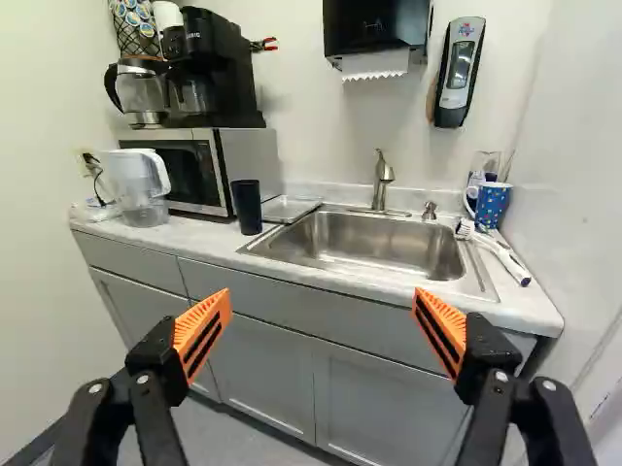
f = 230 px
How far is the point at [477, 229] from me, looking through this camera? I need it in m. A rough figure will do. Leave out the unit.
0.78
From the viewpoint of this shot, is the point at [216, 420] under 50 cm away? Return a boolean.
False
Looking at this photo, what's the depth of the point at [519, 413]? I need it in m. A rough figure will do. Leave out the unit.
0.10
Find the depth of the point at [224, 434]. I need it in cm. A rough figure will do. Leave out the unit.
98
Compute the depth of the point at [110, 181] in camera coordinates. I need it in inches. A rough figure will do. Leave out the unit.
31
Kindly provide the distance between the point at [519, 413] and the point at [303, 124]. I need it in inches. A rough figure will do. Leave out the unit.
45
